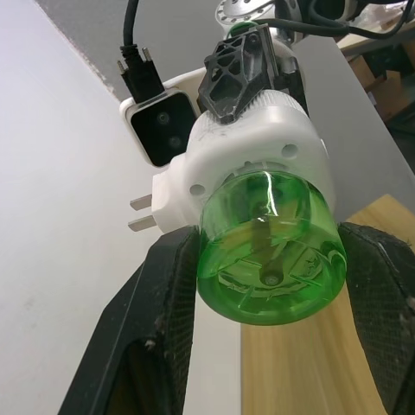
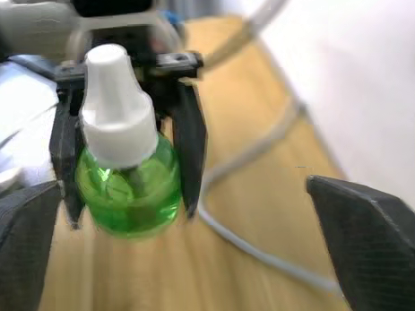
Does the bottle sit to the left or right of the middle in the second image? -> Left.
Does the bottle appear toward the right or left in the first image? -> Right.
